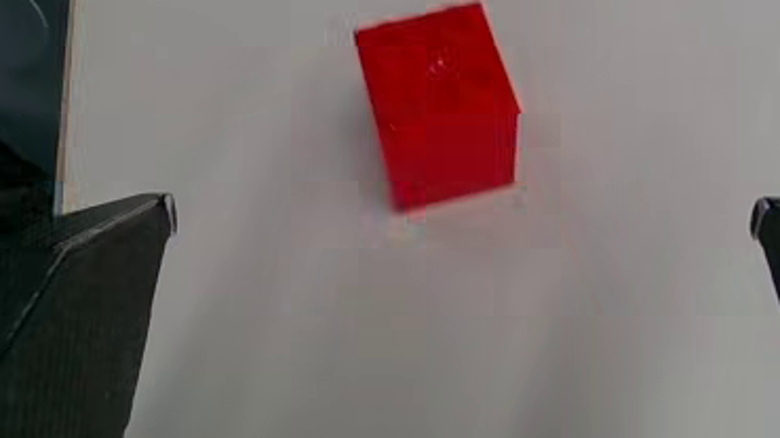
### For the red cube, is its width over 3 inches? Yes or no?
No

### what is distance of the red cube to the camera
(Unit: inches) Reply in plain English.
The camera is 6.6 inches from the red cube.

